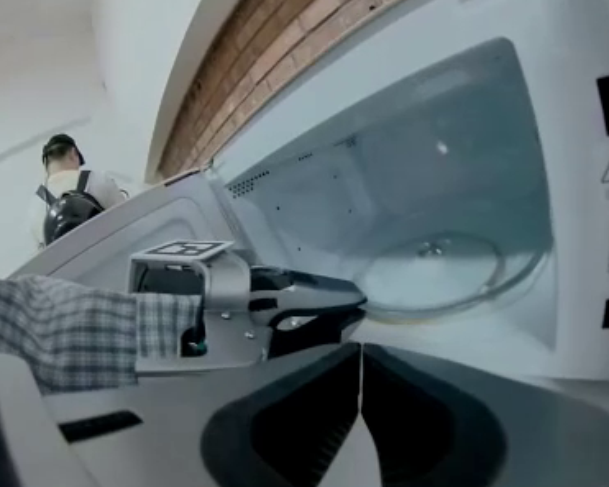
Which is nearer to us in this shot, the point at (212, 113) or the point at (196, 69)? point at (196, 69)
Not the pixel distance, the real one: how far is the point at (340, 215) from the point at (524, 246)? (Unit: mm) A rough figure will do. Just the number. 275
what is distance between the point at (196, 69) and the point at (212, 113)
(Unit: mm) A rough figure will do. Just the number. 181
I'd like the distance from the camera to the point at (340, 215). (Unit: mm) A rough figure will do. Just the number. 409
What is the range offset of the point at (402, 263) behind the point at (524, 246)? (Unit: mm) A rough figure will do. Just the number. 120
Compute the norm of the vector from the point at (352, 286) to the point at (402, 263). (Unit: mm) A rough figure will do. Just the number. 134
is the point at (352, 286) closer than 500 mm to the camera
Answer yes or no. yes
